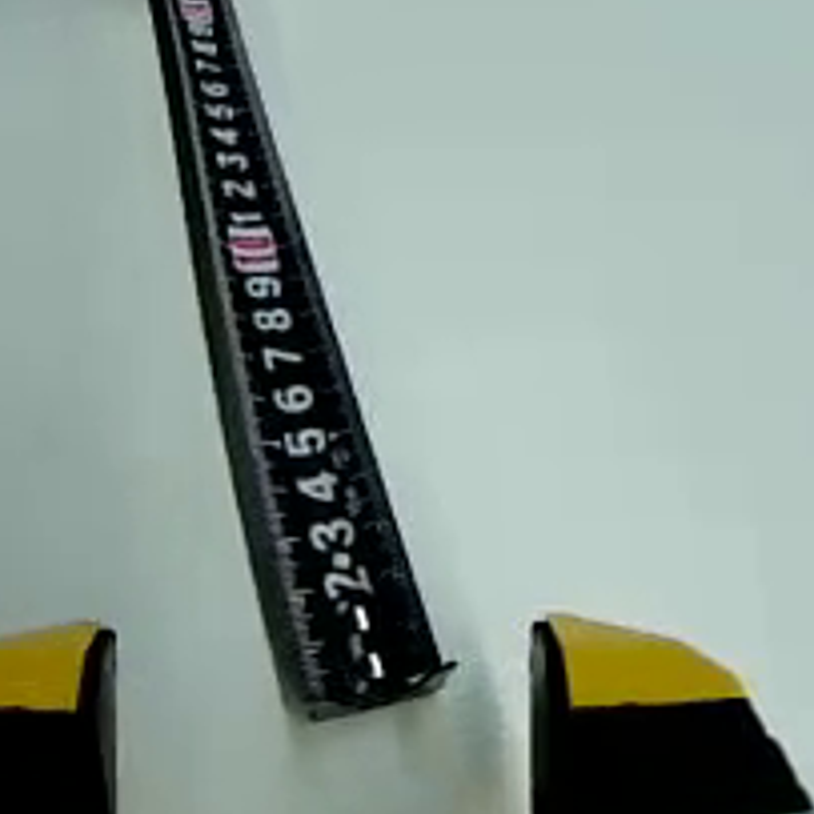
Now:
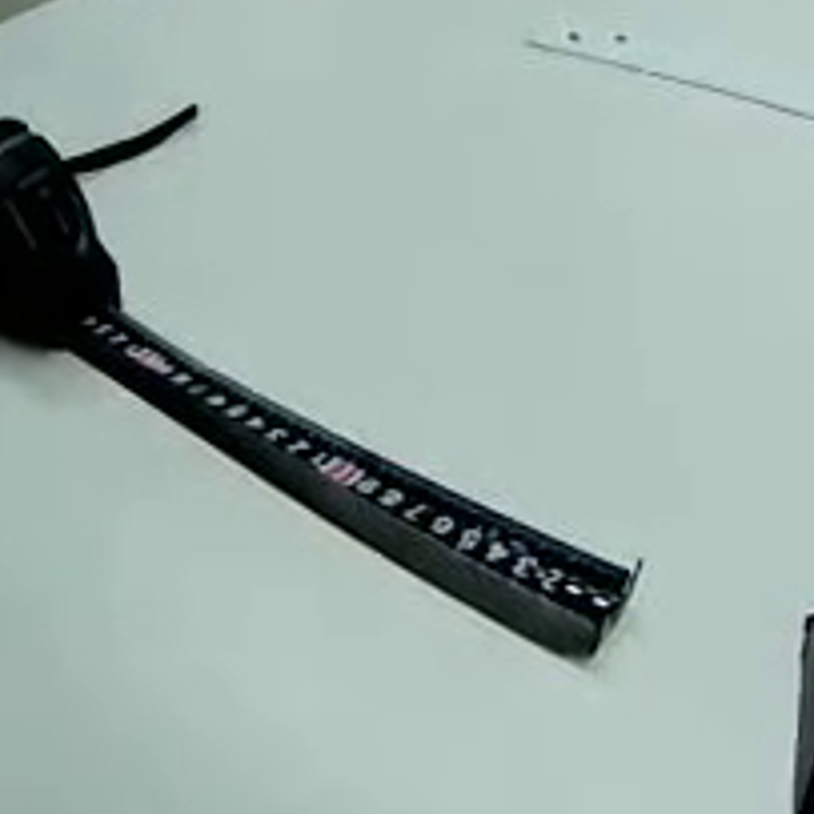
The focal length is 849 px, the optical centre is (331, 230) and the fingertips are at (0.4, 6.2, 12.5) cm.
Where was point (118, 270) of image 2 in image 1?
out of view
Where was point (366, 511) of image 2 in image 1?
[227, 316]
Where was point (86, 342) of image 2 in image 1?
out of view
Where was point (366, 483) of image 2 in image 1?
[267, 281]
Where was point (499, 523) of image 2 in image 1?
[357, 450]
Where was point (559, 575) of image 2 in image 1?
[359, 582]
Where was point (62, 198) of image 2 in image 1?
out of view
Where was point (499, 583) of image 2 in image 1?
[273, 529]
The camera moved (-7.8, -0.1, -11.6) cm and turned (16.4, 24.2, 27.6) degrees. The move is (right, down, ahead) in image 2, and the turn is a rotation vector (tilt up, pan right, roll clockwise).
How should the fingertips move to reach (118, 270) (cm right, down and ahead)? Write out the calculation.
In image 1: out of view, so can't triangulate
Depth ≈ 36.0 cm
Right of the camera ≈ -9.2 cm
Down from the camera ≈ 1.7 cm
Offset = (right, down, depth) - fingertips = (-9.2, 1.7, 36.0) - (0.4, 6.2, 12.5) = (-9.6, -4.5, 23.5) cm
Between the fingers? no
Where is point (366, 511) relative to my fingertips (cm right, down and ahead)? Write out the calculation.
In image 1: (227, 316)
Lens distortion: small
Without the rotation = (227, 316) rotated by (-16.4, -24.2, -27.6) degrees = (-60, 753)
Parallax in x = -60 - 366 = -426 px
Pixels from centre = -60 - 331 = -391 px
Depth = (focal length · move right - pixels from centre · move ahead) / parallax = (849 · (-7.8) - (-391) · (-11.6)) / (-426) = (-6622.2 - 4535.6) / (-426) = -11157.8 / (-426) = 26.2 cm
Right of the camera ≈ 1.1 cm
Down from the camera ≈ 9.1 cm
Offset = (right, down, depth) - fingertips = (1.1, 9.1, 26.2) - (0.4, 6.2, 12.5) = (0.7, 2.9, 13.7) cm
Between the fingers? no
